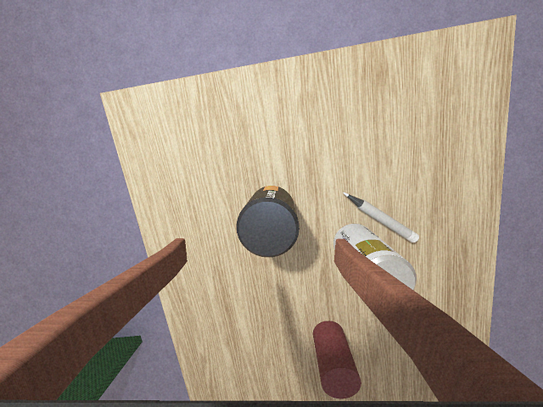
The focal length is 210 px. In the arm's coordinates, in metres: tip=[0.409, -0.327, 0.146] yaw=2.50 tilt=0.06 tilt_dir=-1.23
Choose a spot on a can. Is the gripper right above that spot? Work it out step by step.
Can: pixel (268, 222)
Where the gripper would land: (268, 215)
Gap right in the picture ~ 0.000 m
Gap up in the picture ~ -0.009 m
Picture right, in the arm's axes = (cos(yaw), sin(yaw)) = (cos(2.50), sin(2.50)) = (-0.801, 0.598)
Picture up, in the arm's axes = (-sin(yaw), cos(yaw)) = (-0.598, -0.801)
Move = gap right * picture right + gap up * picture up = 0.000 * (-0.801, 0.598) + (-0.009) * (-0.598, -0.801) = (0.005, 0.007) m
New position = tip + move = (0.409, -0.327) + (0.005, 0.007) = (0.414, -0.320) m
Distance to move = sqrt(0.005**2 + 0.007**2) = 0.009 m
Lined up (within 0.02 m)? 0.009 < 0.02, so yes
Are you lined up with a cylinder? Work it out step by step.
Cylinder: pixel (335, 361)
Where the gripper would land: (268, 215)
Gap right in the picture ~ 0.098 m
Gap up in the picture ~ -0.234 m
Picture right, in the arm's axes = (cos(yaw), sin(yaw)) = (cos(2.50), sin(2.50)) = (-0.801, 0.598)
Picture up, in the arm's axes = (-sin(yaw), cos(yaw)) = (-0.598, -0.801)
Move = gap right * picture right + gap up * picture up = 0.098 * (-0.801, 0.598) + (-0.234) * (-0.598, -0.801) = (0.061, 0.246) m
New position = tip + move = (0.409, -0.327) + (0.061, 0.246) = (0.470, -0.081) m
Distance to move = sqrt(0.061**2 + 0.246**2) = 0.253 m
Lined up (within 0.02 m)? 0.253 >= 0.02, so no
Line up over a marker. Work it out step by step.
Marker: pixel (383, 219)
Where the gripper would land: (268, 215)
Gap right in the picture ~ 0.174 m
Gap up in the picture ~ -0.030 m
Picture right, in the arm's axes = (cos(yaw), sin(yaw)) = (cos(2.50), sin(2.50)) = (-0.801, 0.598)
Picture up, in the arm's axes = (-sin(yaw), cos(yaw)) = (-0.598, -0.801)
Move = gap right * picture right + gap up * picture up = 0.174 * (-0.801, 0.598) + (-0.030) * (-0.598, -0.801) = (-0.121, 0.128) m
New position = tip + move = (0.409, -0.327) + (-0.121, 0.128) = (0.288, -0.199) m
Distance to move = sqrt((-0.121)**2 + 0.128**2) = 0.176 m
Lined up before moving (within 0.02 m)? 0.176 >= 0.02, so no
